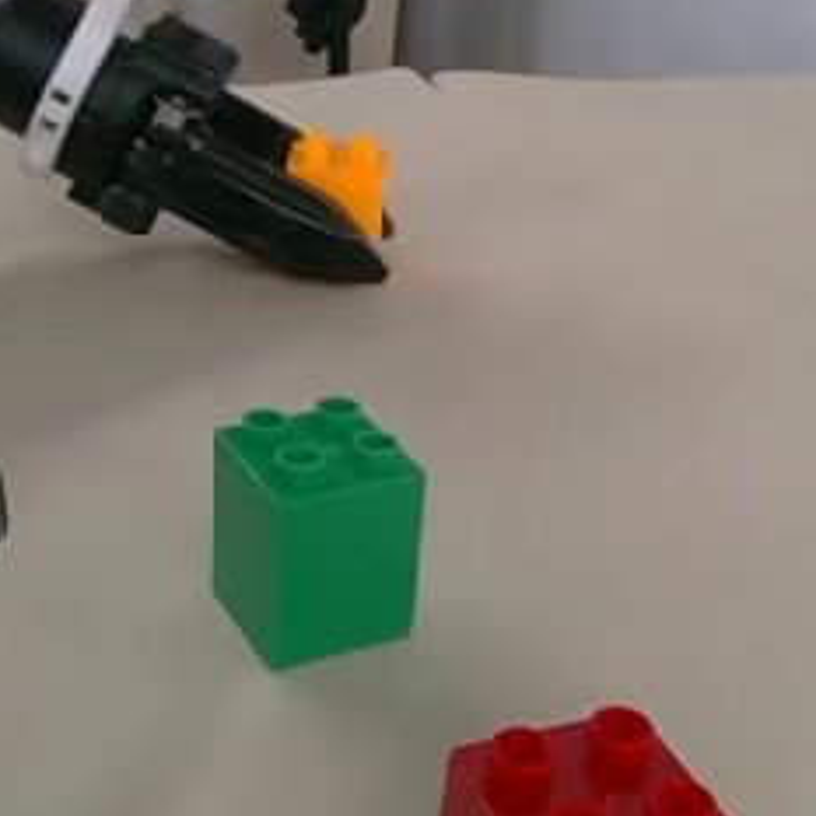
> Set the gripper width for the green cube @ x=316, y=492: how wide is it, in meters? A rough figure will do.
I'd say 0.04 m.
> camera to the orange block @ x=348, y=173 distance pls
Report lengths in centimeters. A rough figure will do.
Roughly 46 cm.
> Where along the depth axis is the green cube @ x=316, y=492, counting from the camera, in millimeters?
The green cube @ x=316, y=492 sits about 256 mm away.
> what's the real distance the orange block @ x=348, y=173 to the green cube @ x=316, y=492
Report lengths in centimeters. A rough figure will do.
They're about 22 cm apart.
